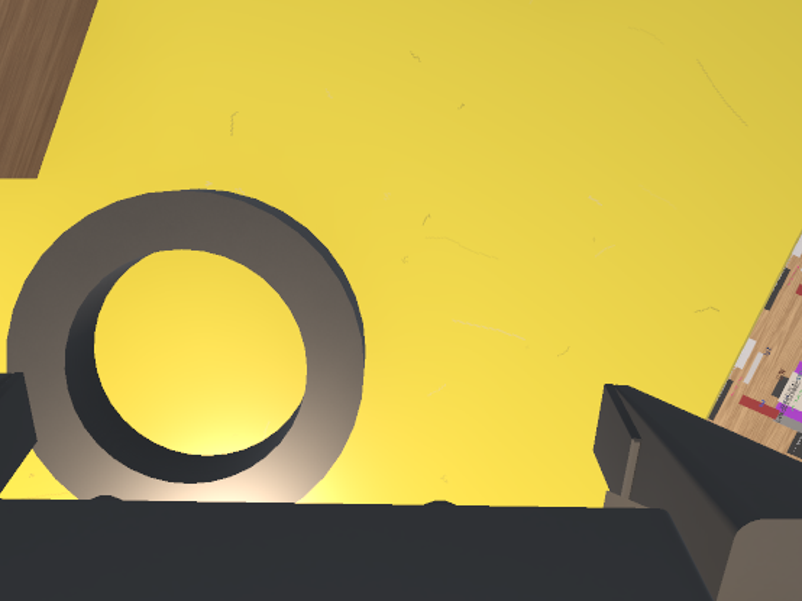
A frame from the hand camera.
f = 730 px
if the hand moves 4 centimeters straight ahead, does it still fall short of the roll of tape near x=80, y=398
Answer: Yes
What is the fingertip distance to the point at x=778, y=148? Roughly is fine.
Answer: 20 centimeters
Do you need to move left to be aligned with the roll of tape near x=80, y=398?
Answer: Yes
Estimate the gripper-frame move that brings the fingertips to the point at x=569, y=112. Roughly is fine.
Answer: 7 centimeters right, then 2 centimeters up, then 14 centimeters forward
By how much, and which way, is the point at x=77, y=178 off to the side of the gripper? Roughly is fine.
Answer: 9 centimeters left
